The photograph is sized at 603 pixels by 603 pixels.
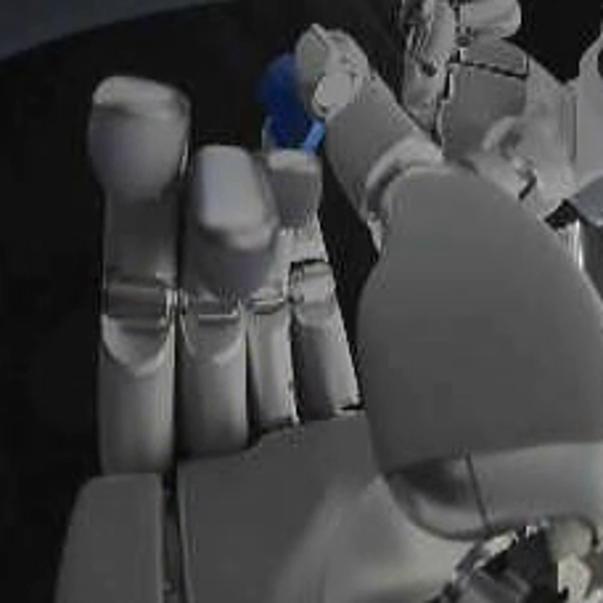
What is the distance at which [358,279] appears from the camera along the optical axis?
0.82 metres

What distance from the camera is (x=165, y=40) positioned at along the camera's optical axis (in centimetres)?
59.1

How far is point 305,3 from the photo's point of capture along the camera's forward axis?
2.855ft

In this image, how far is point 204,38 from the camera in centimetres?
65.1

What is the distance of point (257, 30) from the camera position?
0.74 m

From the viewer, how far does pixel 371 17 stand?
1.09 m

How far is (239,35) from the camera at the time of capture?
0.71 meters

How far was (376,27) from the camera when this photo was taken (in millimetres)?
1101

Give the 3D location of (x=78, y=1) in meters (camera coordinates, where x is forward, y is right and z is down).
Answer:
(0.215, -0.190, -0.178)

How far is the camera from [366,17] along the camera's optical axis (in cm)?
106.9
